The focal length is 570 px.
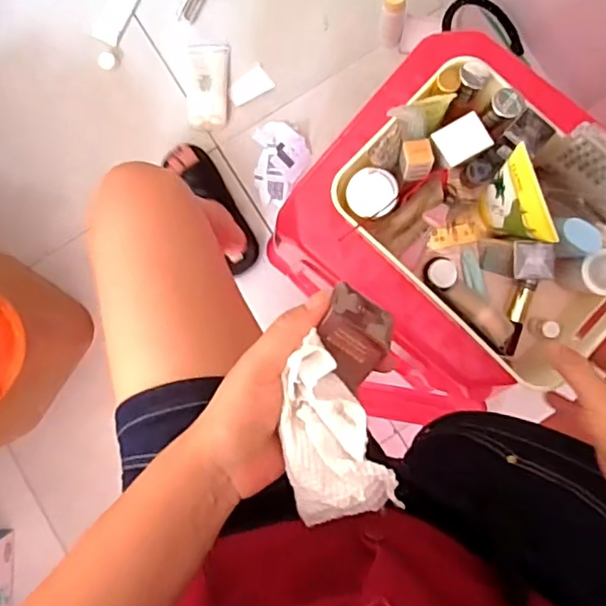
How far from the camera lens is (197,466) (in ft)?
1.072

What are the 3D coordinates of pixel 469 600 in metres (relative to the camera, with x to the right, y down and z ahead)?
(0.091, 0.157, 0.330)

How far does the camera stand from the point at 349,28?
3.220 ft

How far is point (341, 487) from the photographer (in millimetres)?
334

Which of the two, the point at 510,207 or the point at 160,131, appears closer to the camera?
the point at 510,207

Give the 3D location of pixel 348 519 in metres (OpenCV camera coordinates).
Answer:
(0.029, 0.130, 0.371)

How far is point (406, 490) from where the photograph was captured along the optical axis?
0.432 meters

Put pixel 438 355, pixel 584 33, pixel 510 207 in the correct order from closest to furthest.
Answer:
pixel 510 207 < pixel 438 355 < pixel 584 33

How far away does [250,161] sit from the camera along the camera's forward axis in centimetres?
99.4

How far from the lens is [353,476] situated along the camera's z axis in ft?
1.081

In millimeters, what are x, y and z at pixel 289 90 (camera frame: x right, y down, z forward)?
(-25, -396, 1007)

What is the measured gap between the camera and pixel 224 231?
93.9cm

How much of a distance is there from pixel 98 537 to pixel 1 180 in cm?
89.7

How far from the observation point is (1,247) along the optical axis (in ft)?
3.352

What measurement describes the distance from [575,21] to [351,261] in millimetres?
643

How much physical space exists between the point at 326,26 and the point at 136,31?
356 millimetres

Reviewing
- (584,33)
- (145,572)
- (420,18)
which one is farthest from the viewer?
(420,18)

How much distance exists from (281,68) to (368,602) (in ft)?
2.965

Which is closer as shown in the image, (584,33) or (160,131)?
(584,33)

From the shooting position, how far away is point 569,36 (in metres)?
0.871

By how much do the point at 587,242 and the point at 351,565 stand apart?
11.21 inches

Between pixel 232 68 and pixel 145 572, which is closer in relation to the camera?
pixel 145 572

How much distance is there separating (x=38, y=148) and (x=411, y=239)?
797 mm
